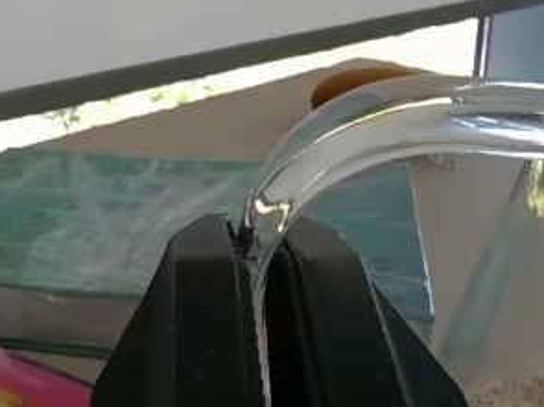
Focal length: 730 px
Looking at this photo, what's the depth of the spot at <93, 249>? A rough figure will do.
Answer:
32 cm
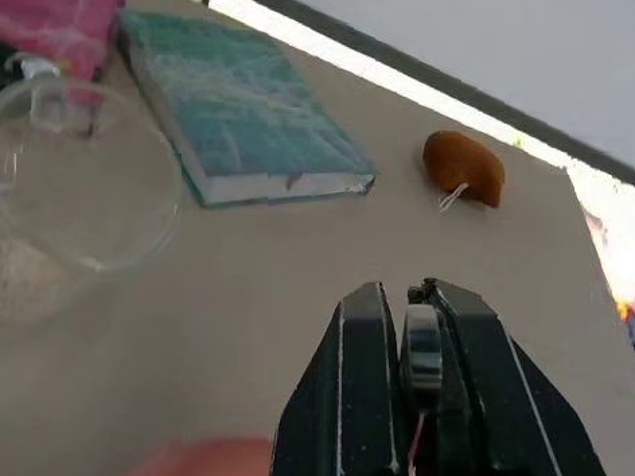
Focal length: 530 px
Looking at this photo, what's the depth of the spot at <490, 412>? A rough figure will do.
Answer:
6 cm
